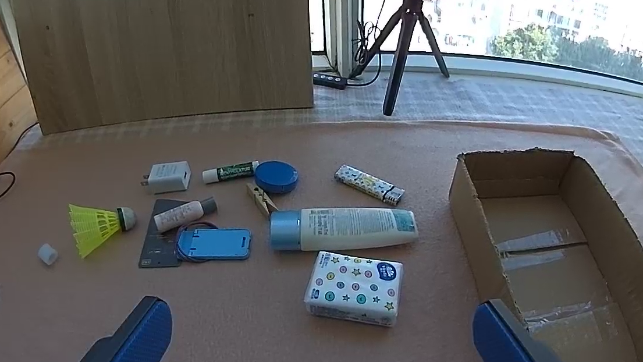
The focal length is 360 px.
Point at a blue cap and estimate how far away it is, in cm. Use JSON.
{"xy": [276, 177], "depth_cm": 41.3}
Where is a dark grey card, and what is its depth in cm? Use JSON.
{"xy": [157, 248], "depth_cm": 36.3}
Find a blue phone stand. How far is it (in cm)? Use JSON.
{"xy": [215, 245], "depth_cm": 35.8}
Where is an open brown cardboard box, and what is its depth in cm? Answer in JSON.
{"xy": [561, 236], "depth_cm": 33.9}
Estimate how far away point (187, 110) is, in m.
0.554
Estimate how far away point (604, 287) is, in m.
0.288
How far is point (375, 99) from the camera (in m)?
0.565
